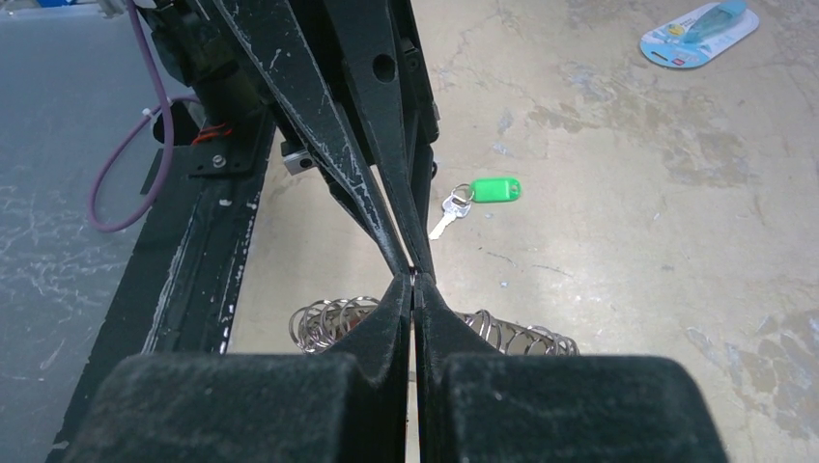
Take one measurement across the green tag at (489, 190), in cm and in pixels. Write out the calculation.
Real span ≈ 4.7 cm
Edge pixels: (470, 190), (521, 190)
Span in pixels = 521 - 470 = 51 px
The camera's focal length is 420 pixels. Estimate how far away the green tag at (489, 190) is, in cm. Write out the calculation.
Distance from the camera = focal length · real span / span in pixels = 420 · 4.7 / 51 = 38.7 cm
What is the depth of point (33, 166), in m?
0.464
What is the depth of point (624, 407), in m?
0.032
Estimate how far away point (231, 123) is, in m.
0.462
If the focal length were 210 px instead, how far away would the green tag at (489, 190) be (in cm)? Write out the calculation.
Distance from the camera = focal length · real span / span in pixels = 210 · 4.7 / 51 = 19.4 cm
